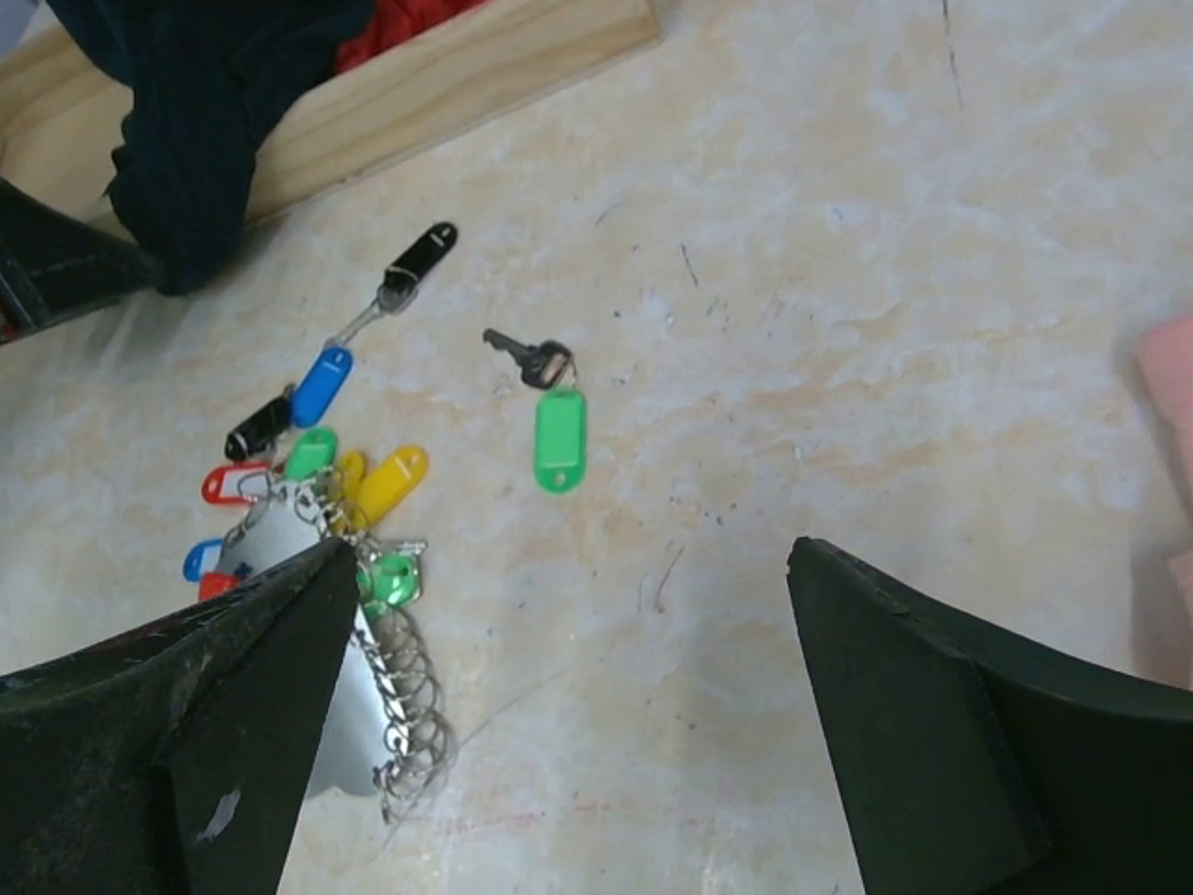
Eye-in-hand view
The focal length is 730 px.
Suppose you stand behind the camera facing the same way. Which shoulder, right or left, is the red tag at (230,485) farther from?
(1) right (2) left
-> 1
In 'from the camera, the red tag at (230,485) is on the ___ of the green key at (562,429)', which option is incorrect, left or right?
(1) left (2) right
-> 2
